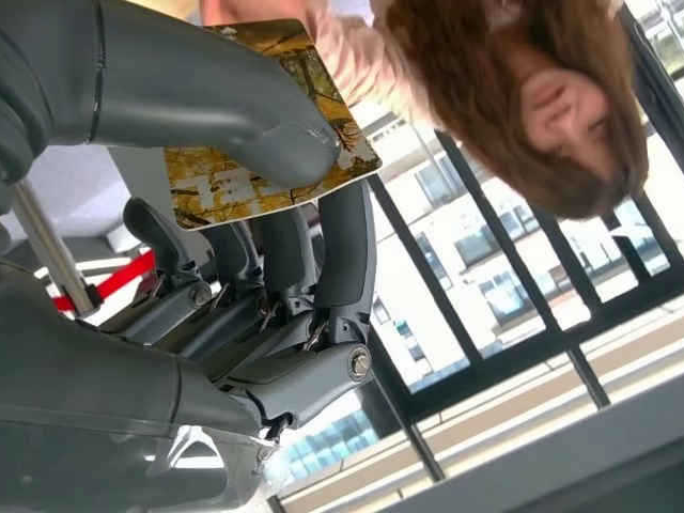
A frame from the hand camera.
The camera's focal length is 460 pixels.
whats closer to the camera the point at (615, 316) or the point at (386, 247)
The point at (615, 316)

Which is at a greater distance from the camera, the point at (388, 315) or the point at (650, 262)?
The point at (388, 315)

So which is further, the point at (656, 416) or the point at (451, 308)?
The point at (451, 308)

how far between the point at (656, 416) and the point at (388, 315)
1.63 m

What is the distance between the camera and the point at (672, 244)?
2.66 m

